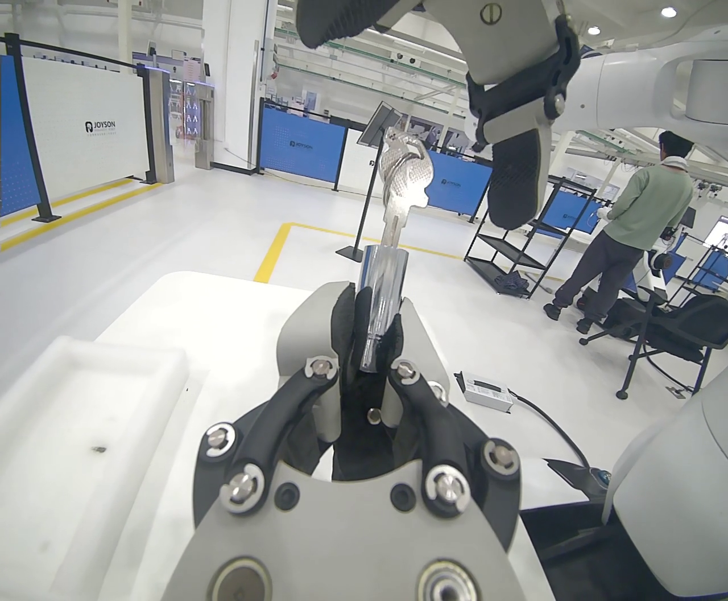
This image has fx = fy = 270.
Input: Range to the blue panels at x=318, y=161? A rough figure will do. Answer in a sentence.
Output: Seen from the camera, the blue panels at x=318, y=161 lies at a depth of 4.7 m.
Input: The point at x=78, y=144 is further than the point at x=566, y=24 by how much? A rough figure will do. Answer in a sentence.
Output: Taking the point at x=566, y=24 as the reference, the point at x=78, y=144 is farther away by 2.0 m.
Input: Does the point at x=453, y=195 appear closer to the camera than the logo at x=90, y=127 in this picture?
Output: No.
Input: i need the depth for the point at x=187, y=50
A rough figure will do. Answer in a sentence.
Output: The point at x=187, y=50 lies at roughly 3.9 m from the camera.
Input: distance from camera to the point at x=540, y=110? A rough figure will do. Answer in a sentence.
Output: The point at x=540, y=110 appears at a camera distance of 0.1 m.
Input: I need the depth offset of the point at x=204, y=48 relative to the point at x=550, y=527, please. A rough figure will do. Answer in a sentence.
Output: From the viewpoint, the point at x=204, y=48 is farther than the point at x=550, y=527 by approximately 3.1 m.
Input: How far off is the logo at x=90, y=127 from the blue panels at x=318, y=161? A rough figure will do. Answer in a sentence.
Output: In the real scene, the blue panels at x=318, y=161 and the logo at x=90, y=127 are separated by 3.2 m, point to point.
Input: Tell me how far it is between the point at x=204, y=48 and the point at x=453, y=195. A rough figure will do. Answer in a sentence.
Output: distance from the point at x=204, y=48 to the point at x=453, y=195 is roughly 4.7 m
